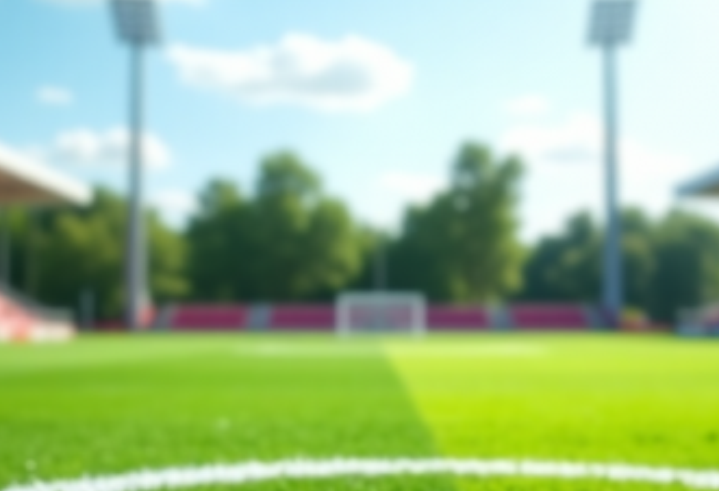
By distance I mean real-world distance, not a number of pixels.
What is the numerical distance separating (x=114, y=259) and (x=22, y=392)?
47.0 meters

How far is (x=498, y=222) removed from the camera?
53.1m

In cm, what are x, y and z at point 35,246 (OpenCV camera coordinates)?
(-2141, 32, 5239)

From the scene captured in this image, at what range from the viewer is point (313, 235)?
54809 millimetres

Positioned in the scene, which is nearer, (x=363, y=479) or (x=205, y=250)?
(x=363, y=479)

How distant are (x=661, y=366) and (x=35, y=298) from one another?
49.0 m

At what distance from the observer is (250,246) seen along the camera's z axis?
55039mm

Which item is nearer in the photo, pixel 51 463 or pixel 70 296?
pixel 51 463

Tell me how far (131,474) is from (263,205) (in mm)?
52272

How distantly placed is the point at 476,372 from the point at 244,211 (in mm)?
46427

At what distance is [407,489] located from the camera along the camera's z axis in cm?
277

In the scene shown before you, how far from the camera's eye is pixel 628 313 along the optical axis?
182 feet

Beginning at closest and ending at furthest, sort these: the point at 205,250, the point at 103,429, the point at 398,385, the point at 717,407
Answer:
the point at 103,429 < the point at 717,407 < the point at 398,385 < the point at 205,250

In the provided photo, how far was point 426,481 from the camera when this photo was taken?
2955 mm

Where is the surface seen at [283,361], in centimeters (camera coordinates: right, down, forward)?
(-136, 215, 1384)

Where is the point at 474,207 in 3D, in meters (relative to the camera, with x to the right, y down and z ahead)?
(8.07, -2.43, 53.70)

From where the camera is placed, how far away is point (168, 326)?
46.3 meters

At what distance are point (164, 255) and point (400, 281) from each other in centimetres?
1683

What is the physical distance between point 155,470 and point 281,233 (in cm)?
5143

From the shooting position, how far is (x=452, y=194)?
178 ft

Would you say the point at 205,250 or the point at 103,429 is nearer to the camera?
the point at 103,429

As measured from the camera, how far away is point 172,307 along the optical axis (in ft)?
162

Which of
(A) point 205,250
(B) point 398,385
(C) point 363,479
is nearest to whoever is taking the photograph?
(C) point 363,479
